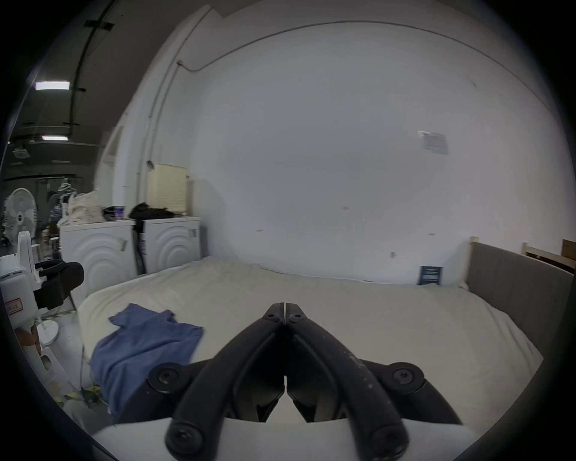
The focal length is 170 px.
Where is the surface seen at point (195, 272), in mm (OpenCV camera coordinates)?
(-589, 263, 963)

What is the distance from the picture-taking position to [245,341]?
65 mm

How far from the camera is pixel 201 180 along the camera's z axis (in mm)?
1576

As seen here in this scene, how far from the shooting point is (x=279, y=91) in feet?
3.831

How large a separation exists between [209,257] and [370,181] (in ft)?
4.388

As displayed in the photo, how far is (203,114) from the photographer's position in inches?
60.25

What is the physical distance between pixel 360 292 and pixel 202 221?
1540 millimetres

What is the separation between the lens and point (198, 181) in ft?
5.233

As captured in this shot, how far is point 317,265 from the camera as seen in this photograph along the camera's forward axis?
1172 millimetres

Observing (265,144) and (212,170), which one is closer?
(265,144)

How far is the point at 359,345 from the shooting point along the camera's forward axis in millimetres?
427

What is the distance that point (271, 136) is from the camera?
4.049ft

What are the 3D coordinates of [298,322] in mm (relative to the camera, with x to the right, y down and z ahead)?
(6, 49, 82)

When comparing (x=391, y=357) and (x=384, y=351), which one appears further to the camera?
(x=384, y=351)

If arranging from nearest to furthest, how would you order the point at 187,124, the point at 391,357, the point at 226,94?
1. the point at 391,357
2. the point at 226,94
3. the point at 187,124

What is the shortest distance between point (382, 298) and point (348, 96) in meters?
1.374

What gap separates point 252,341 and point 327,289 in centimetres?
87.7

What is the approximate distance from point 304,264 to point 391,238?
636 millimetres

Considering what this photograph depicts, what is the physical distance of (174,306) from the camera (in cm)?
56.3

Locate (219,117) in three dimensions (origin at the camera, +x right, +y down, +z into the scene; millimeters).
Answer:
(-718, -1188, 1434)

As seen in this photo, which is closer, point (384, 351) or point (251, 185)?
point (384, 351)

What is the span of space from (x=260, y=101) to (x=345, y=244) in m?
1.418

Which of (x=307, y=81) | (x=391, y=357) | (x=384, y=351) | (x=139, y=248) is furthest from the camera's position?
(x=307, y=81)
